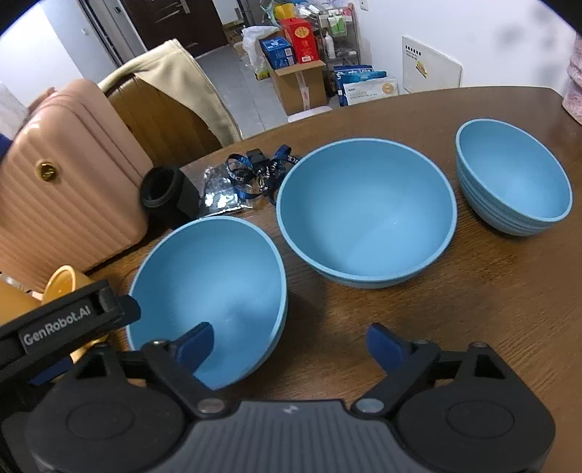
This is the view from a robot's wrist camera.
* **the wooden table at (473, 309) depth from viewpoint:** 210 mm.
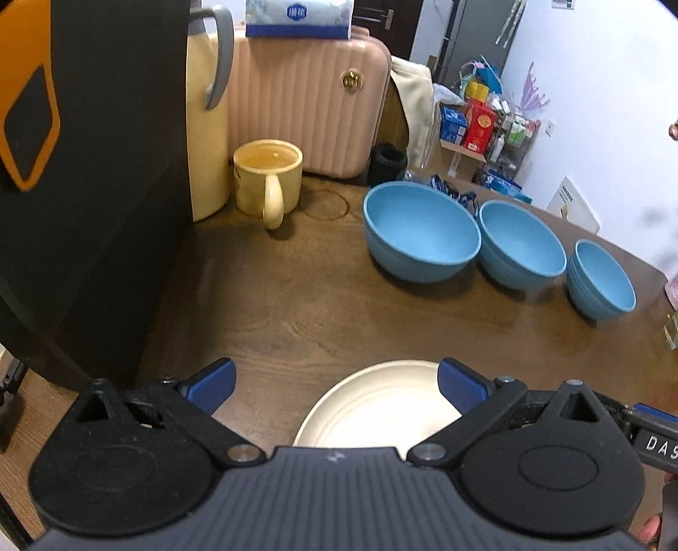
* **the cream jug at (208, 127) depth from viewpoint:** 322 mm.
